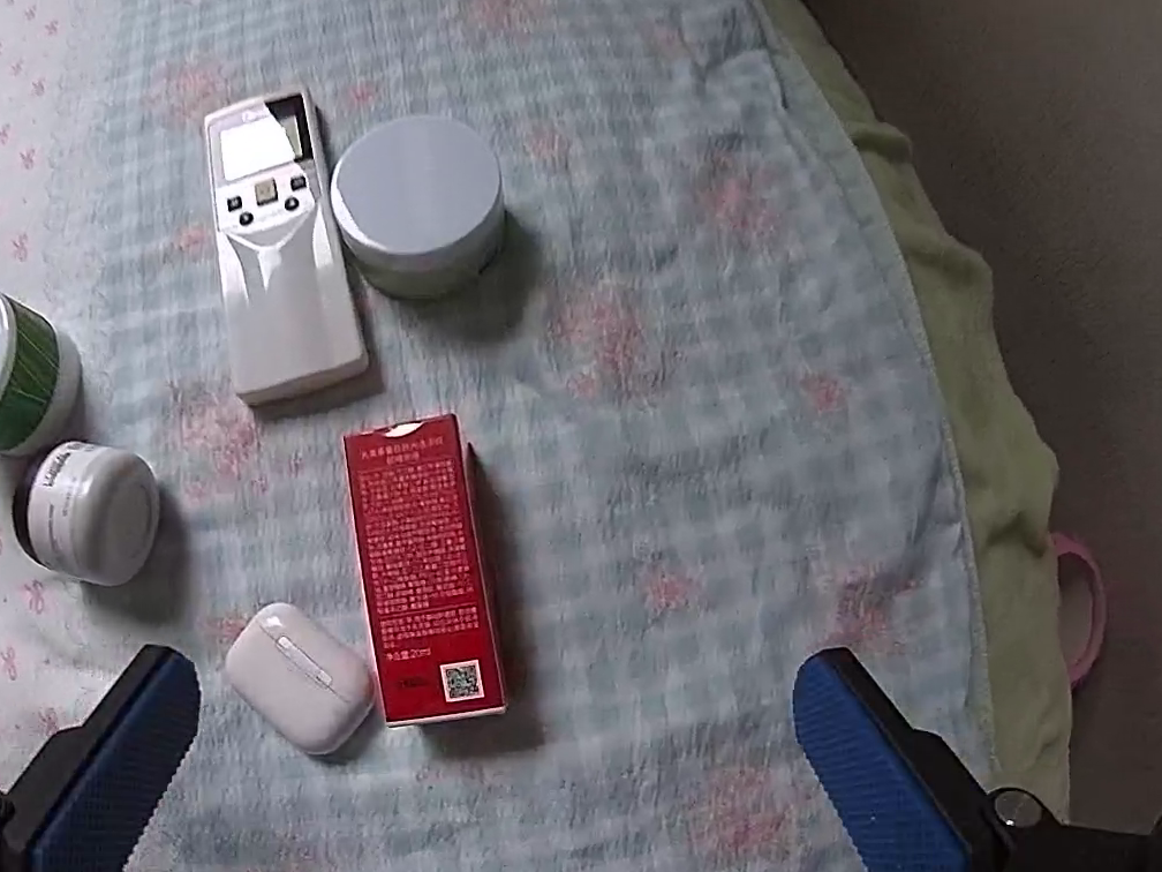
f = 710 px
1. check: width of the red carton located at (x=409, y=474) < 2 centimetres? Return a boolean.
False
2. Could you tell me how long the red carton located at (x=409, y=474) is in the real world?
I'd say 10.2 centimetres.
